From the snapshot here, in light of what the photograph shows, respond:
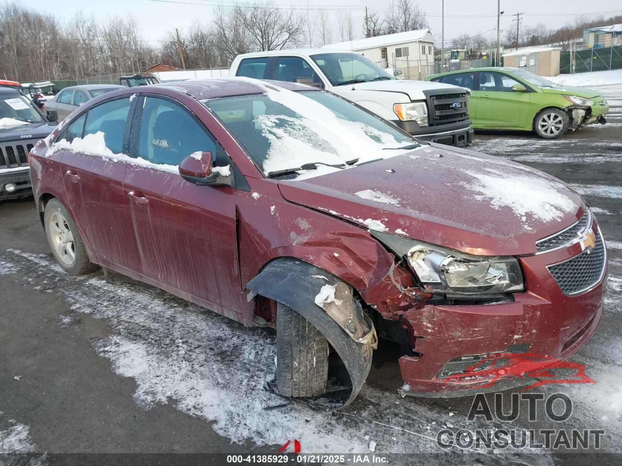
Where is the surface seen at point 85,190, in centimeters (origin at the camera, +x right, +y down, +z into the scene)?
(-188, -36, 405)

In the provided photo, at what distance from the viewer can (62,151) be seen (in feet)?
14.5

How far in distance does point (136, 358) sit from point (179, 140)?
1517 millimetres

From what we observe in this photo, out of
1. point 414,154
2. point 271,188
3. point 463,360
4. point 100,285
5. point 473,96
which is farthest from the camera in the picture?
point 473,96

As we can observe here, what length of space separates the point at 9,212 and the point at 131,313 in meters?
4.93

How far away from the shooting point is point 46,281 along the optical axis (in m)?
4.71

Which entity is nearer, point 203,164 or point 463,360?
point 463,360

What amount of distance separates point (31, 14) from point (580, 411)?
278 feet

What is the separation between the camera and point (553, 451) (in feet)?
7.58

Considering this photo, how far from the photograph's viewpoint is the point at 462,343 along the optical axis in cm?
225

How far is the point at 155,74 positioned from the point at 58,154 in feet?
134

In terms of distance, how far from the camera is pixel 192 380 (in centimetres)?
300

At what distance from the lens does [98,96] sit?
4.29m

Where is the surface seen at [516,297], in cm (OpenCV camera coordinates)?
(97, 30, 228)

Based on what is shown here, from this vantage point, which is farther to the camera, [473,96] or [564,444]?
[473,96]

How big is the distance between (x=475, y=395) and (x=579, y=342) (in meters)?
0.62

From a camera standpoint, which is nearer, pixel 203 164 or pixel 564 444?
pixel 564 444

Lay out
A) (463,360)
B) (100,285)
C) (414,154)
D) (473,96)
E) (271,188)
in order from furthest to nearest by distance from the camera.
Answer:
(473,96) → (100,285) → (414,154) → (271,188) → (463,360)

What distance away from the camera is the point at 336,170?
9.93 ft

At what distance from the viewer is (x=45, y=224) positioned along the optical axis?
16.0ft

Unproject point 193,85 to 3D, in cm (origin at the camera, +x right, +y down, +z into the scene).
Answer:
(-89, -112, 369)

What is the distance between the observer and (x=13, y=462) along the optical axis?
2.41 meters

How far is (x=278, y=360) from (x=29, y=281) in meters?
3.33
